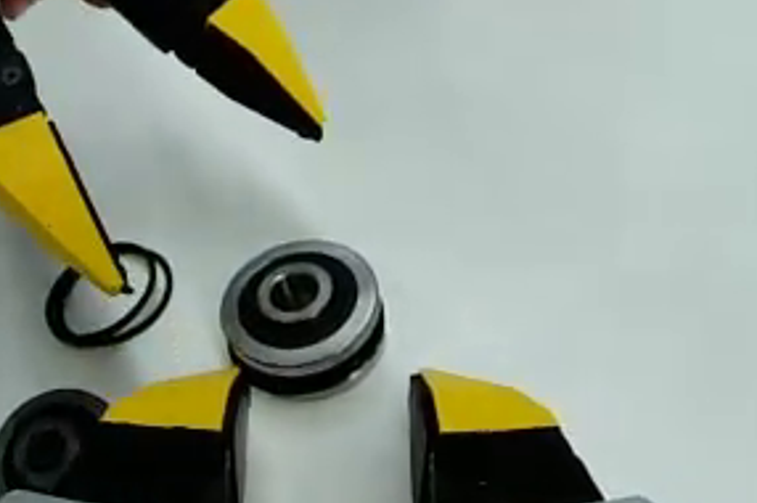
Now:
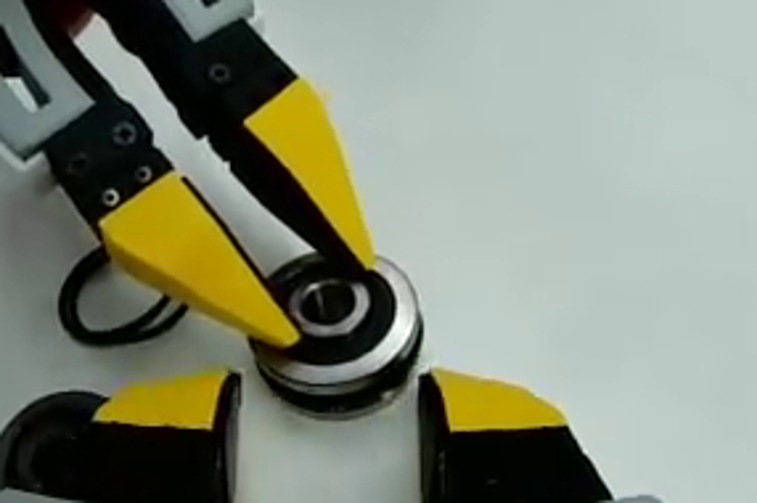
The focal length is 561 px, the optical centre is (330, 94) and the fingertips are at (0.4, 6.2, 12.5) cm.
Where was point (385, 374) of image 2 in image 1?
[349, 355]
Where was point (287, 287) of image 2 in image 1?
[256, 277]
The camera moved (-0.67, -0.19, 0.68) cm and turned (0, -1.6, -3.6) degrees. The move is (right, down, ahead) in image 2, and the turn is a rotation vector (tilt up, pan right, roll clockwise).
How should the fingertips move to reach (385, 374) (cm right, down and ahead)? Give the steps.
In image 1: (349, 355)
Lens distortion: too large to triangulate
Estimated depth ≈ 11.2 cm
Right of the camera ≈ 1.2 cm
Down from the camera ≈ 6.2 cm
Offset = (right, down, depth) − fingertips = (1.2, 6.2, 11.2) − (0.4, 6.2, 12.5) = (0.8, 0.0, -1.3) cm
Between the fingers? yes
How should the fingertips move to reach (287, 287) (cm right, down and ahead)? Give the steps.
In image 1: (256, 277)
Lens distortion: too large to triangulate
Estimated depth ≈ 13.2 cm
Right of the camera ≈ -1.1 cm
Down from the camera ≈ 4.7 cm
Offset = (right, down, depth) − fingertips = (-1.1, 4.7, 13.2) − (0.4, 6.2, 12.5) = (-1.5, -1.5, 0.7) cm
Between the fingers? maybe
